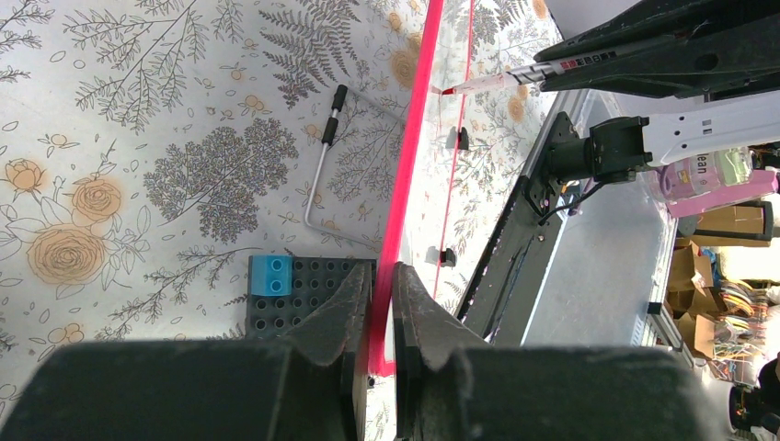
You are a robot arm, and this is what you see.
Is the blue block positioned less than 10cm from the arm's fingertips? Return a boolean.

false

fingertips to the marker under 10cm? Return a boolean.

false

